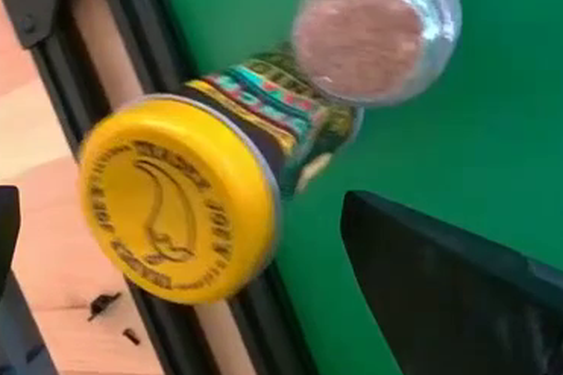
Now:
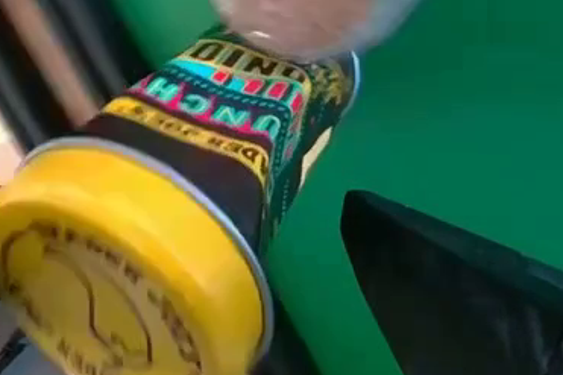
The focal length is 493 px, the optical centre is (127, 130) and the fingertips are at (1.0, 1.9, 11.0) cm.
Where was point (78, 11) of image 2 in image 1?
[158, 47]
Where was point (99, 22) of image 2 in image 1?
[173, 57]
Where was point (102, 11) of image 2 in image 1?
[176, 49]
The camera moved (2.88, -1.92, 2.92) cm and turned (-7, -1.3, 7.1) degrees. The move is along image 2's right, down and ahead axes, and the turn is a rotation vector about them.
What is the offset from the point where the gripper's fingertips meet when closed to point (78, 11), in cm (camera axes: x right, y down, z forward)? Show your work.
In image 1: (158, 47)
Lens distortion: small
Corrected for the turn = (158, 47) rotated by (7, 1.3, -7.1) degrees = (156, -21)
Disparity in x = 156 - 78 = 78 px
Pixels from centre = 156 - 127 = 29 px
Depth = (focal length * move right - pixels from centre * move ahead) / disparity = (493 * 2.88 - 29 * 2.92) / 78 = (1419.84 - 84.68) / 78 = 1335.16 / 78 = 17.1 cm
Right of the camera = (x - centre x) * depth / focal length = (78 - 127) * 17.1 / 493 = -1.7 cm
Down from the camera = (y - centre y) * depth / focal length = (11 - 130) * 17.1 / 493 = -4.1 cm
From the fingertips = (right, down, depth) - fingertips = (-1.7, -4.1, 17.1) - (1.0, 1.9, 11.0) = (-2.7, -6.0, 6.1) cm
Is that point where the fingertips would close? no
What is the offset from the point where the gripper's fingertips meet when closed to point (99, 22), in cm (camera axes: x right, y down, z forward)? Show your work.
In image 1: (173, 57)
Lens distortion: small
Corrected for the turn = (173, 57) rotated by (7, 1.3, -7.1) degrees = (172, -12)
Disparity in x = 172 - 99 = 73 px
Pixels from centre = 172 - 127 = 45 px
Depth = (focal length * move right - pixels from centre * move ahead) / disparity = (493 * 2.88 - 45 * 2.92) / 73 = (1419.84 - 131.4) / 73 = 1288.44 / 73 = 17.6 cm
Right of the camera = (x - centre x) * depth / focal length = (99 - 127) * 17.6 / 493 = -1.0 cm
Down from the camera = (y - centre y) * depth / focal length = (22 - 130) * 17.6 / 493 = -3.9 cm
From the fingertips = (right, down, depth) - fingertips = (-1.0, -3.9, 17.6) - (1.0, 1.9, 11.0) = (-2.0, -5.8, 6.6) cm
Is that point where the fingertips would close? no
